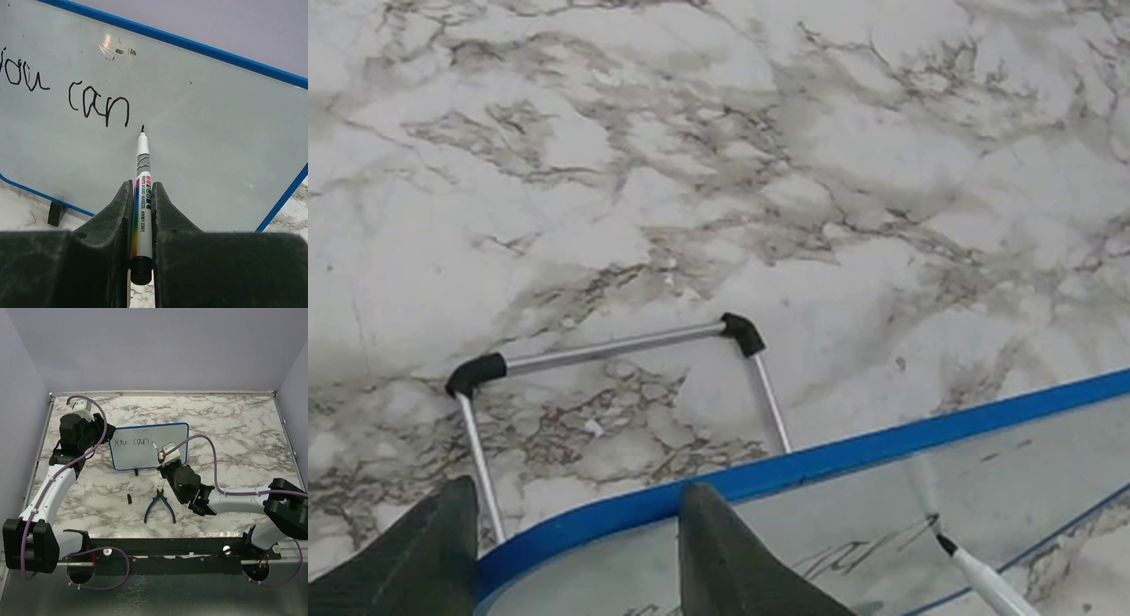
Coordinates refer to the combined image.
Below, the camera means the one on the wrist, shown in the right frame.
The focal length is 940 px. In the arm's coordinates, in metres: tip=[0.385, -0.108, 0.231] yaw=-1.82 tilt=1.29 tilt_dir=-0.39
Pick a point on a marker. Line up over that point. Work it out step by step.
Marker: at (999, 598)
Where the gripper would land: (576, 504)
Gap right in the picture ≈ 0.158 m
Gap up in the picture ≈ 0.006 m, ignoring height (the point only appears below the landing spot because of the viewpoint)
Picture right, in the arm's axes = (cos(yaw), sin(yaw)) = (cos(-1.82), sin(-1.82)) = (-0.247, -0.969)
Picture up, in the arm's axes = (-sin(yaw), cos(yaw)) = (0.969, -0.247)
Move = gap right · picture right + gap up · picture up = 0.158 · (-0.247, -0.969) + 0.006 · (0.969, -0.247) = (-0.033, -0.155) m
Goal = tip + move = (0.385, -0.108) + (-0.033, -0.155) = (0.352, -0.263) m
Distance to move = √((-0.033)² + (-0.155)²) = 0.158 m
Already lined up (within 0.02 m)? 0.158 ≥ 0.02, so no
